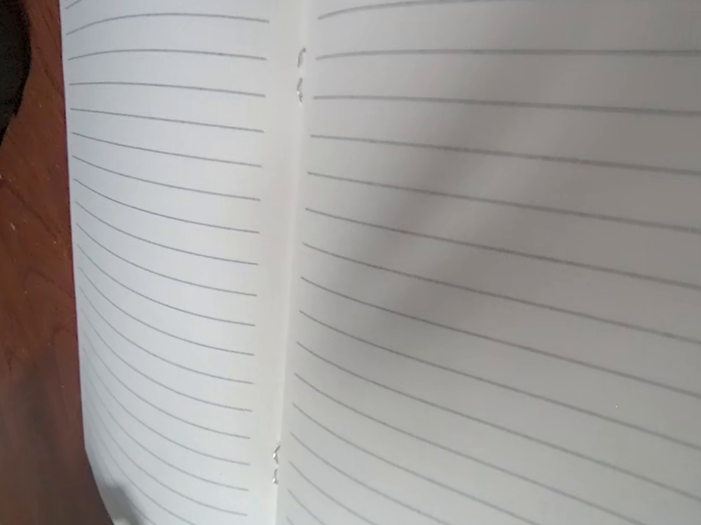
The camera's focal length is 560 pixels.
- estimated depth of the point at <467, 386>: 11.3 cm
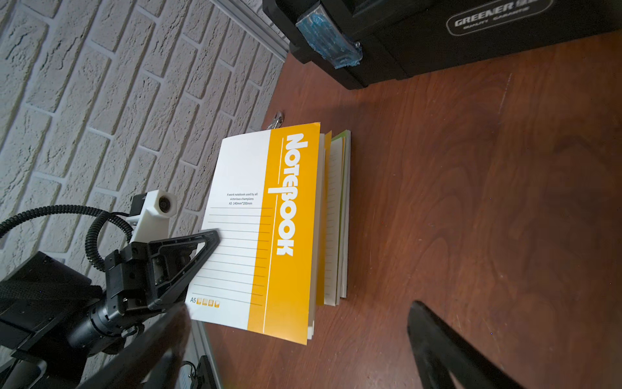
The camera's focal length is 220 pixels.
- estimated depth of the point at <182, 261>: 25.7 cm
